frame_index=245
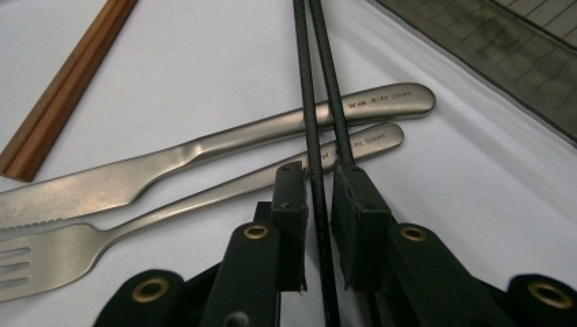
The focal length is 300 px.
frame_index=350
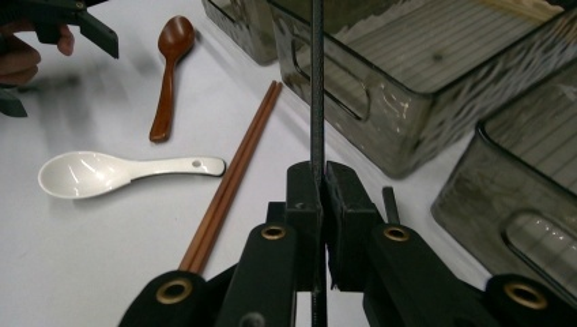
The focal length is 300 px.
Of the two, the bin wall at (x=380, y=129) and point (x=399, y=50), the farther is point (x=399, y=50).
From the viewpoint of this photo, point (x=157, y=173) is 22 cm away.
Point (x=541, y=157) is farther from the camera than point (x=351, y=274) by 12 cm.
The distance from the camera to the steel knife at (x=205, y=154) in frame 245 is 13 cm.
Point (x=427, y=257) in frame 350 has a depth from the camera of 6 cm.
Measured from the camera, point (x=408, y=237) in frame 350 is 7 cm away.
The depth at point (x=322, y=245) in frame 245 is 9 cm.
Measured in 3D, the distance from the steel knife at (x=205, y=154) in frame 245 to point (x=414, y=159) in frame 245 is 9 cm.
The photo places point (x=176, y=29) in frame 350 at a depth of 33 cm.
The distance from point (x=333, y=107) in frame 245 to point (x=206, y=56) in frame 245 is 8 cm.
